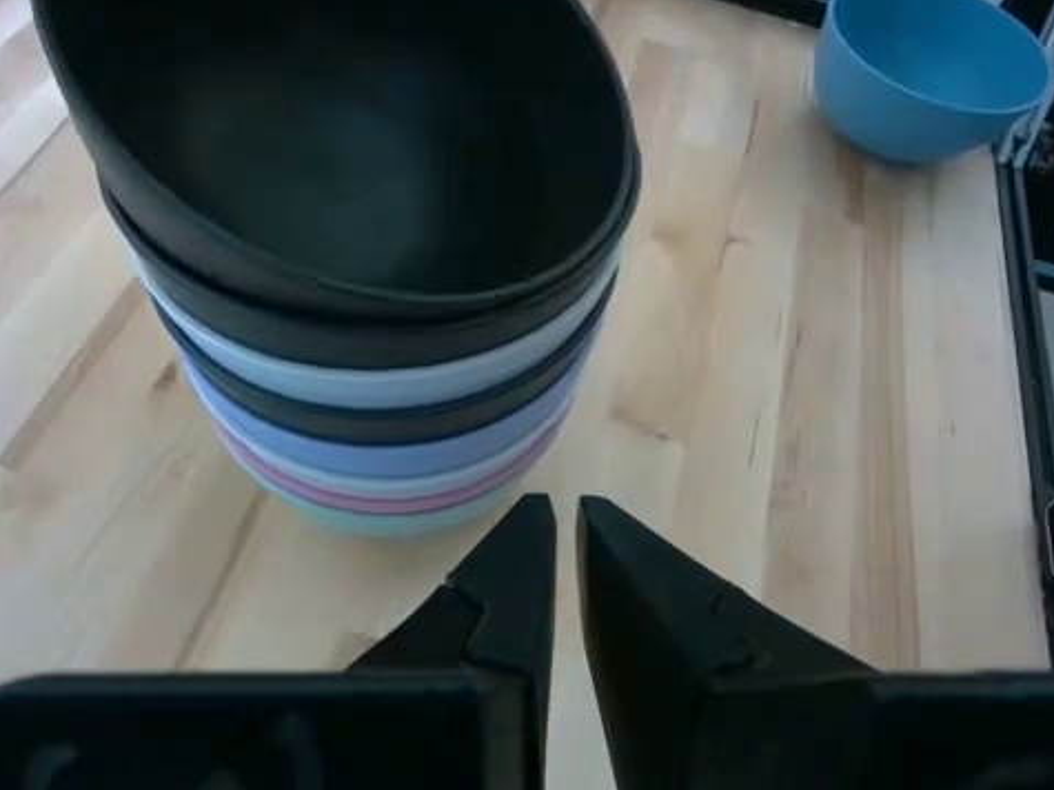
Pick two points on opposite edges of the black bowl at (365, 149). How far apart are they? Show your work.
Real size ≈ 13.3 cm
Opposite edges: (94, 157), (637, 157)
Size in pixels = 637 − 94 = 543 px
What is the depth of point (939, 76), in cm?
52.3
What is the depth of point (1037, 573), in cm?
36.2
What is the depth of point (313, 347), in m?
0.16
